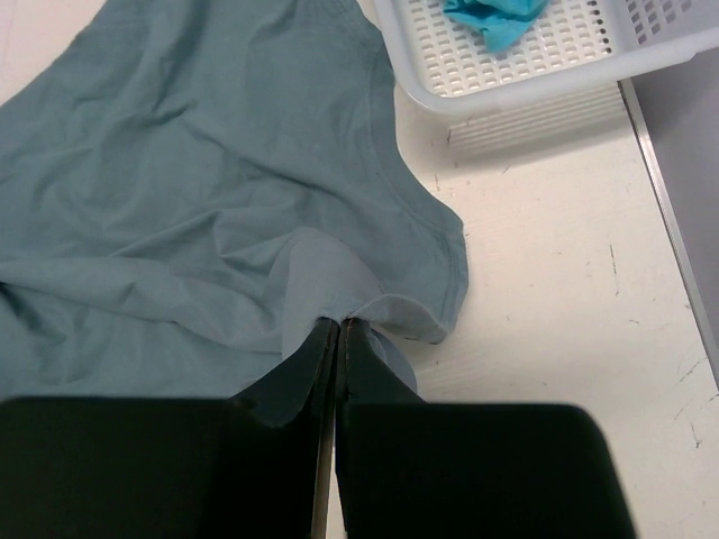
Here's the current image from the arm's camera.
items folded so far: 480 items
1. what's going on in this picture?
a dark gripper is pinching a grey-blue piece of fabric that looks like a shirt on a scuffed white surface, with a white plastic basket holding a bright teal cloth nearby.
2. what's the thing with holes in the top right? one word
basket
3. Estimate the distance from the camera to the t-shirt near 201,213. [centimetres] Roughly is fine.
41
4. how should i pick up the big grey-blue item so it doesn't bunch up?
pinch an edge and lift slowly
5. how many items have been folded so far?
480 items
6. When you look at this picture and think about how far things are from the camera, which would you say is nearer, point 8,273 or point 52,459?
point 52,459
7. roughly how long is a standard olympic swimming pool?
an olympic swimming pool is 50 metres long.
